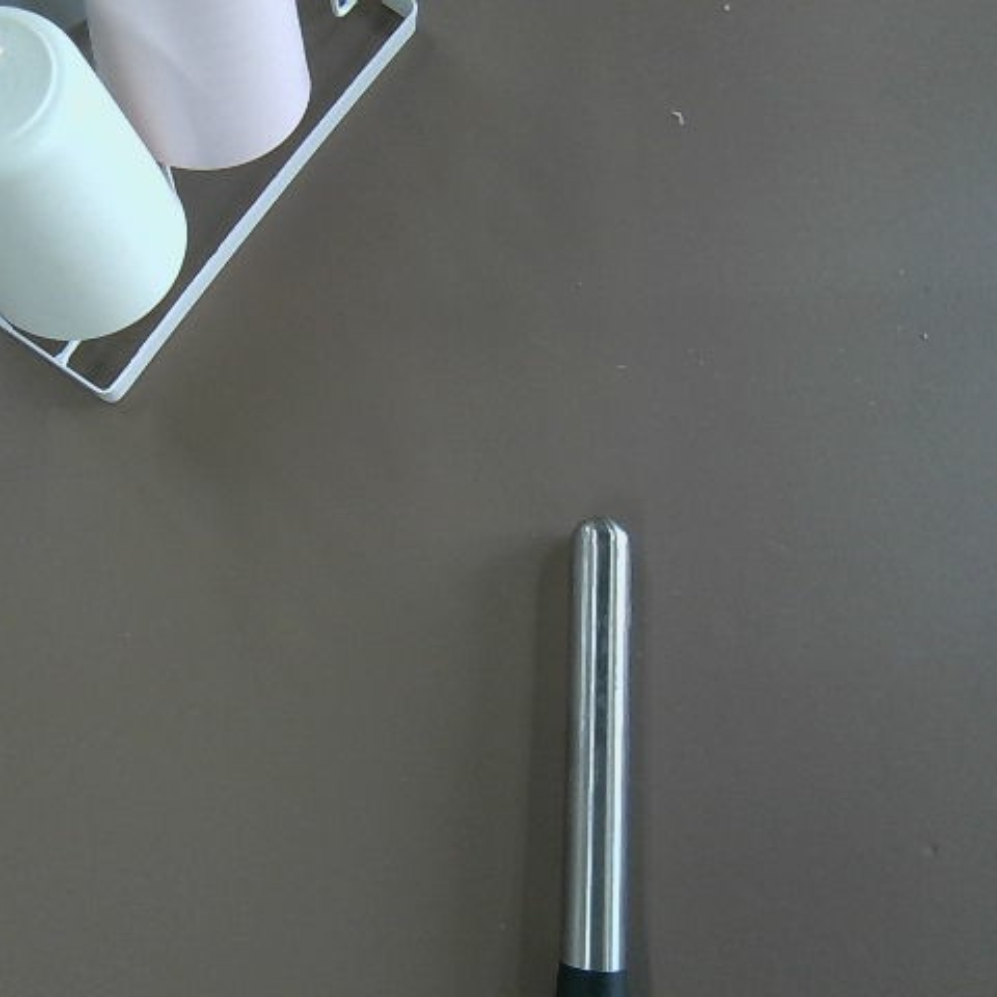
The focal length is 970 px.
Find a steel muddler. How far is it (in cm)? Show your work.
Pixel: (601, 750)
Opposite edges: (567, 757), (628, 758)
Size in the image = √((628 - 567)² + (758 - 757)²) = 61 px
True size ≈ 2.4 cm
Depth = focal length × true size / size in the image = 970 × 2.4 / 61 = 38.2 cm
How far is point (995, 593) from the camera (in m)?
0.41
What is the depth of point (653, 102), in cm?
44.8
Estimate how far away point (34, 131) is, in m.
0.26
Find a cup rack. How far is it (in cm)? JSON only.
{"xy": [208, 275], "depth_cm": 42.2}
